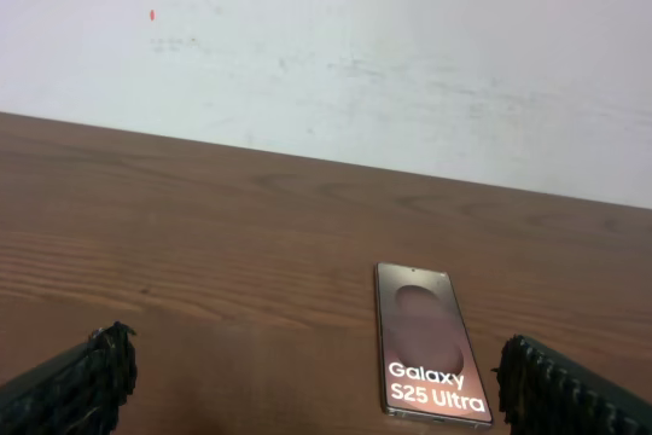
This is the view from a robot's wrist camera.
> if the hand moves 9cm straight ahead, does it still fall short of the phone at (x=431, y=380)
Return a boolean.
True
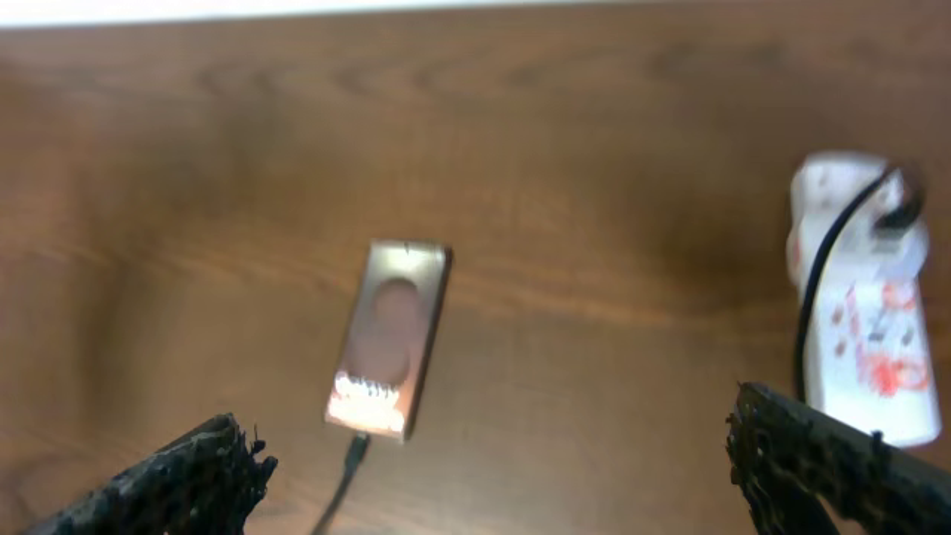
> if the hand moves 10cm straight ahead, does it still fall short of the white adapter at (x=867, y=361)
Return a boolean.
True
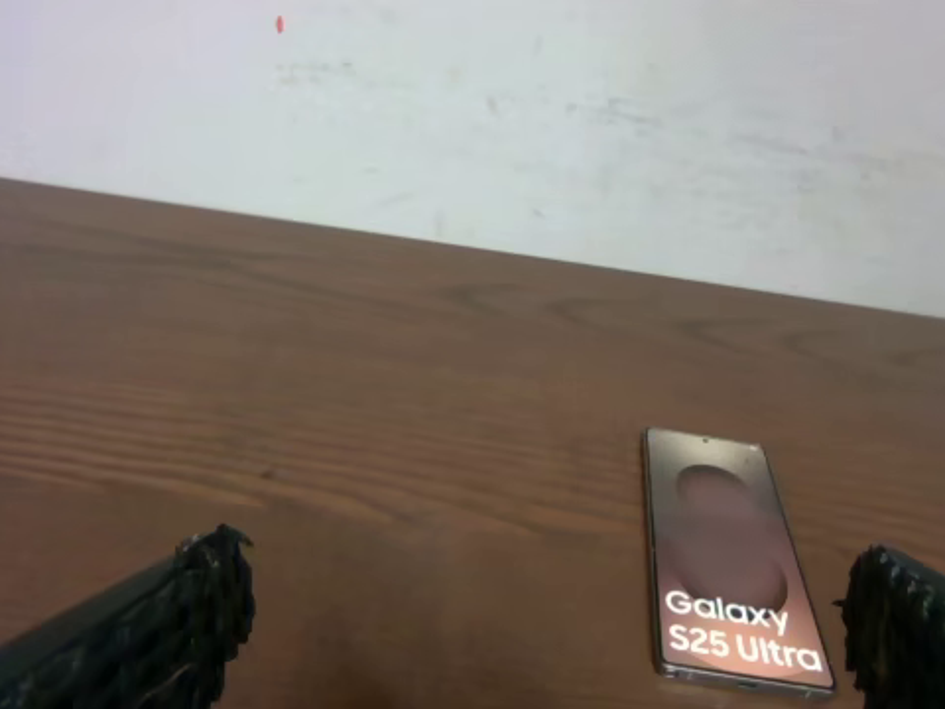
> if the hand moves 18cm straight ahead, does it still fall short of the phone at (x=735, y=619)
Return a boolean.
False
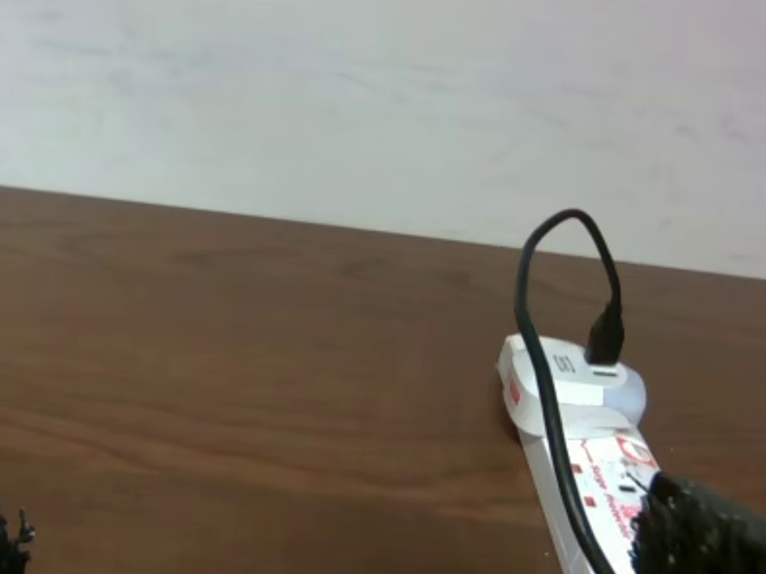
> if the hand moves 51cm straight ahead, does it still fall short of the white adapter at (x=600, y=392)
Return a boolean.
False
